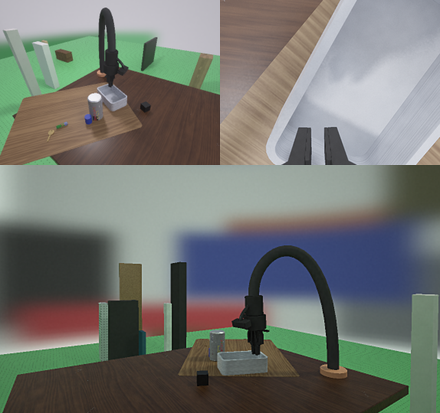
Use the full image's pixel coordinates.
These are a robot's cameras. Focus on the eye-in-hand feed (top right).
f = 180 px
How far is the spot at column 391, row 118 from the spot at column 266, row 107 in centimetres? Round it.

13 cm

What is the depth value of the bin at column 392, row 71 in centimetres? Round it.

18 cm

How far does the spot at column 250, row 63 lie from the point of view of this shot in centimetres? Round it.

17 cm

How far off is the spot at column 342, row 42 from whoever took this picture in centimetres? Round it.

16 cm

Is the spot at column 266, row 107 less than 10 cm out from the lens? True or false?

false

Give the depth of the spot at column 391, row 118 relative to the camera. Measure in centimetres. Round it.

19 cm

Could you tell me how far apart the spot at column 328, row 13 and the bin at column 392, row 71 really are in centimetres? Round it.

8 cm

